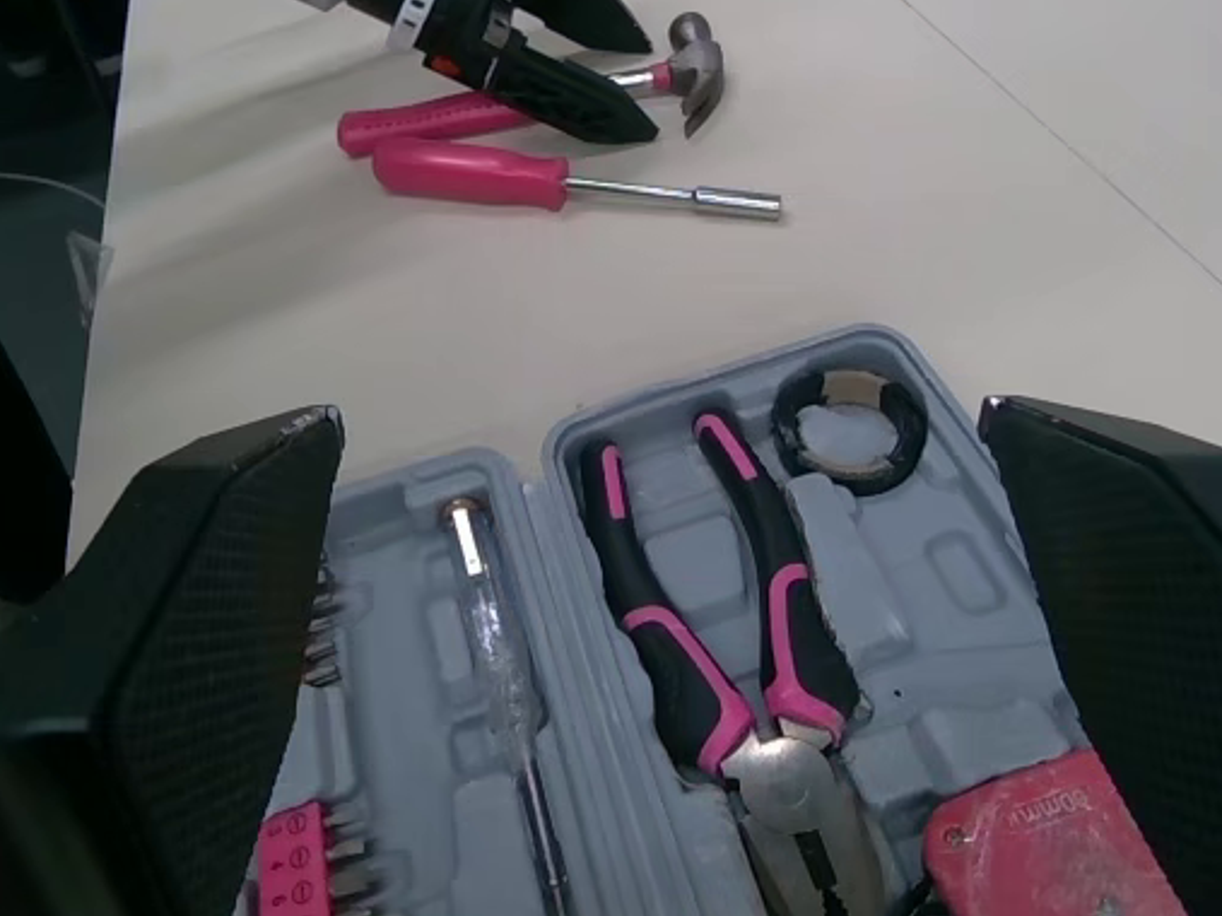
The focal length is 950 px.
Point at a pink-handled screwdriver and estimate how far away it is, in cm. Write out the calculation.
Location: (435, 169)
Edges: (371, 162), (778, 204)
Size in the image = √((778 - 371)² + (204 - 162)²) = 409 px
True size ≈ 17.0 cm
Depth = focal length · true size / size in the image = 950 · 17.0 / 409 = 39.5 cm
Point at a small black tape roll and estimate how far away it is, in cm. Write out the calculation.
Location: (847, 386)
Edges: (774, 403), (922, 453)
Size in the image = √((922 - 774)² + (453 - 403)²) = 156 px
True size ≈ 4.5 cm
Depth = focal length · true size / size in the image = 950 · 4.5 / 156 = 27.4 cm
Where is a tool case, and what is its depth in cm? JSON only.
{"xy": [921, 582], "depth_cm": 24.9}
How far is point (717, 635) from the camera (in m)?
0.25
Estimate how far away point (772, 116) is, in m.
0.42
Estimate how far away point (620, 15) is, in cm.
44.4
